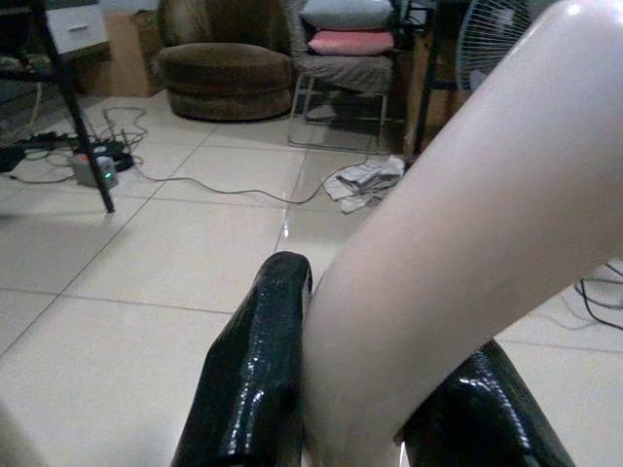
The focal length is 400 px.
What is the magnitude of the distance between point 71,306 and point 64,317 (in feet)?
0.11

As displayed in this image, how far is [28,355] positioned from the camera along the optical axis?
0.86 m

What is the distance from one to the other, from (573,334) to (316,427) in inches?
42.05

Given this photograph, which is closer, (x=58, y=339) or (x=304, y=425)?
(x=304, y=425)

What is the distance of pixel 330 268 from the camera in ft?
0.22

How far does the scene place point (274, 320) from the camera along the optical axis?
0.203 feet

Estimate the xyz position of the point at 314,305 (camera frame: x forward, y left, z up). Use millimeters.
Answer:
(65, 0, -13)

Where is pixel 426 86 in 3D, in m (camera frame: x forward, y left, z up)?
(1.074, -0.313, 0.390)

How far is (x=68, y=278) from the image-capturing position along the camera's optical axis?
1.05 metres

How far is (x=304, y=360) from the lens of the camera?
2.51 inches

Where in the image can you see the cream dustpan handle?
[458,244]

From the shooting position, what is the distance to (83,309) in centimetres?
96.2

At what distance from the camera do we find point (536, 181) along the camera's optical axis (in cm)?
5.4

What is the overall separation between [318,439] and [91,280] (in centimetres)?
114.3

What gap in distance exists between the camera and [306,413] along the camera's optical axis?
0.214 feet

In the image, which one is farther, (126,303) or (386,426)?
(126,303)
